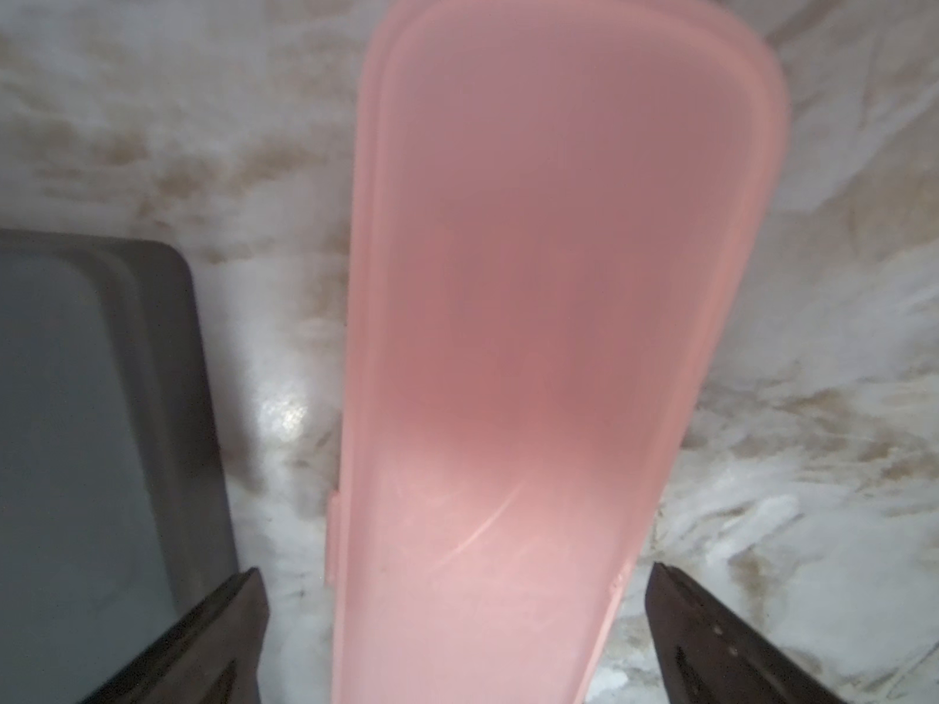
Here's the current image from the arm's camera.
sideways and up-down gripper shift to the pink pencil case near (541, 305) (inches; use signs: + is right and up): +0.8, +2.3
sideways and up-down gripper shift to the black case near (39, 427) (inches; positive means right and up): -2.9, +1.9
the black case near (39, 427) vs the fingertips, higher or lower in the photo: higher
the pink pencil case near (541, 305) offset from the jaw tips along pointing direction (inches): 0.9
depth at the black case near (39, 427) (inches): 2.8
